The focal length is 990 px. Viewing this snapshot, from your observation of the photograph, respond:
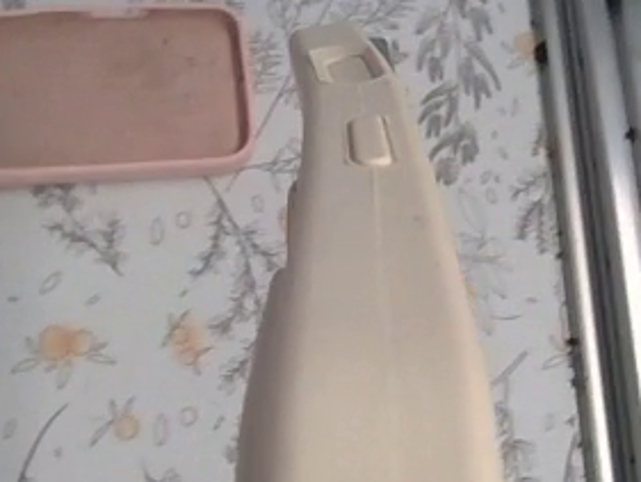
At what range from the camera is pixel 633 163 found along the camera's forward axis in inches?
16.95

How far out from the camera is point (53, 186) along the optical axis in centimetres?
39.7

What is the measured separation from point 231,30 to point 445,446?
37.3 centimetres

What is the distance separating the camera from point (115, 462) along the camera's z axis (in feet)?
1.181

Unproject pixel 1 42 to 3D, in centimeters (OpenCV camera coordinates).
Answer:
(-13.2, -8.2, 41.6)

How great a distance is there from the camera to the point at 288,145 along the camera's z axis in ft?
1.359

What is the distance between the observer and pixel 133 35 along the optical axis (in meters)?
0.423

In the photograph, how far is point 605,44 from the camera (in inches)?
17.52

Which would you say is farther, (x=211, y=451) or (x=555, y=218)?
(x=555, y=218)

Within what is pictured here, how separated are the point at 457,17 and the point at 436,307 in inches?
15.26

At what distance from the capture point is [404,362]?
0.074 m

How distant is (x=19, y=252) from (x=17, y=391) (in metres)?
0.055

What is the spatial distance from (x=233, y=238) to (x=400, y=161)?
0.311m

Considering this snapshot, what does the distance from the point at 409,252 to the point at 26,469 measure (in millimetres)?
309

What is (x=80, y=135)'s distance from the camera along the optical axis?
0.404 meters

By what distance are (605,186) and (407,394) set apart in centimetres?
36.8

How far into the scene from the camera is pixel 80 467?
1.176 ft

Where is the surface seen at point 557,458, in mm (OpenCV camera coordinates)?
(92, 84, 376)

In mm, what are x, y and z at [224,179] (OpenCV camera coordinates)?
(-39, -25, 406)
